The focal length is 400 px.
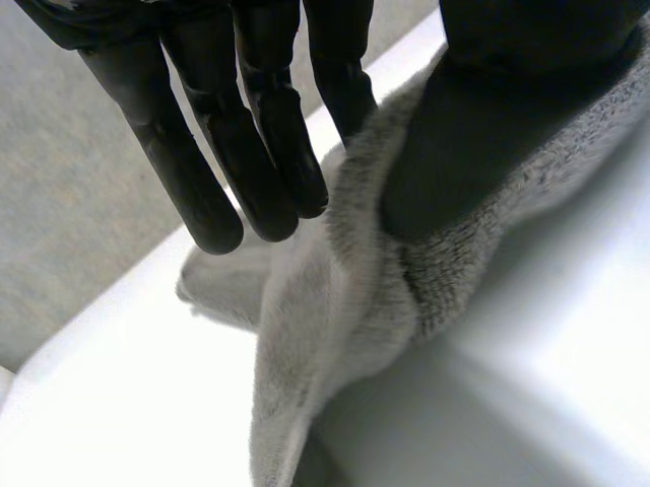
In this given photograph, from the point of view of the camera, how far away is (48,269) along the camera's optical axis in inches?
24.65

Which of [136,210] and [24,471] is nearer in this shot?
[24,471]

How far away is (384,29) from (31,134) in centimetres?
63.2

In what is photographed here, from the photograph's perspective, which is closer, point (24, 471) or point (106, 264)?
point (24, 471)

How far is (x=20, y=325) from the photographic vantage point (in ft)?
2.064

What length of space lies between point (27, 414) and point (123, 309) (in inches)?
6.22

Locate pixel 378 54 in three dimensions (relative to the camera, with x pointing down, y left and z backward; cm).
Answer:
(-37.8, -10.2, -77.6)

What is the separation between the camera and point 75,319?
0.649 m

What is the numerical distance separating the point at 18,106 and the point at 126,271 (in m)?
0.284

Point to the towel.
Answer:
(345, 305)

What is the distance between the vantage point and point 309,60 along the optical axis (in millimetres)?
720

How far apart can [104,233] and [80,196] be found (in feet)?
0.222

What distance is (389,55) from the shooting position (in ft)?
2.470

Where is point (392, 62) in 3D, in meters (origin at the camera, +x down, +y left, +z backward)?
(-0.333, -0.120, -0.716)

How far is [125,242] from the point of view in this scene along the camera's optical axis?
0.665m

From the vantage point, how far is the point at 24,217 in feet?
1.951

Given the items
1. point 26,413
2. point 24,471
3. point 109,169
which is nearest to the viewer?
point 24,471

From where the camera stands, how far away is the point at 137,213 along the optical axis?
0.662 meters
